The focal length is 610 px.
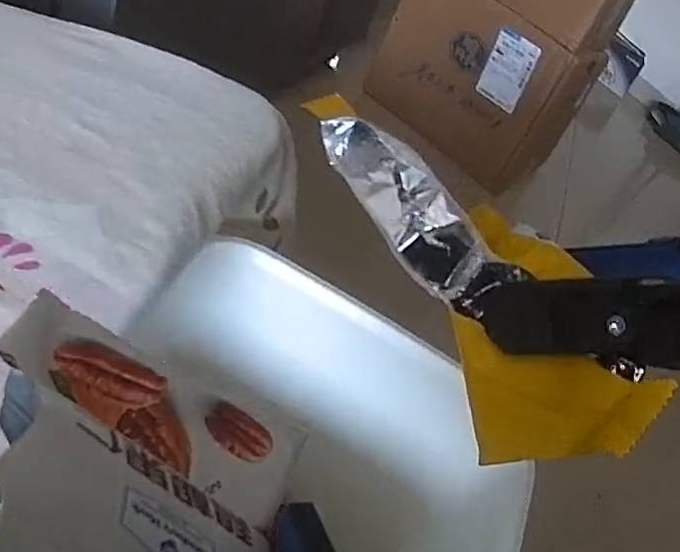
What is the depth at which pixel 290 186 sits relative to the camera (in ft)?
1.222

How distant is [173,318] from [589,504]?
60.5 centimetres

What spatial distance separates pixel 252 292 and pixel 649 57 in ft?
8.119

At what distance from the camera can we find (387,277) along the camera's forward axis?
30.73 inches

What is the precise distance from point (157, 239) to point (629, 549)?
724 millimetres

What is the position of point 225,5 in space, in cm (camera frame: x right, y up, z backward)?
(-10.9, 30.3, -62.8)

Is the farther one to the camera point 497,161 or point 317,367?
point 497,161

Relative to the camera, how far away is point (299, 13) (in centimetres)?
84.0

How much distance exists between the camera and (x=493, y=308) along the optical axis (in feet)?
0.534

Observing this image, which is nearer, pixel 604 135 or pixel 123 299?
pixel 123 299

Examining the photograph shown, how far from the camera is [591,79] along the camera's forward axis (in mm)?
1071

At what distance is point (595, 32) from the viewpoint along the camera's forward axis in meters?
0.904

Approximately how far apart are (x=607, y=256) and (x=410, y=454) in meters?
0.207

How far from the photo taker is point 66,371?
12.4 cm

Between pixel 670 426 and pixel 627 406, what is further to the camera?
pixel 670 426

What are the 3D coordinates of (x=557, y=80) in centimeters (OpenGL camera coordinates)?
(36.7, 32.0, -92.4)

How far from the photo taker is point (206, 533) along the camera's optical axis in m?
0.095

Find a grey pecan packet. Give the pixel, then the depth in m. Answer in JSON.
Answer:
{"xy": [158, 515], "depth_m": 0.088}
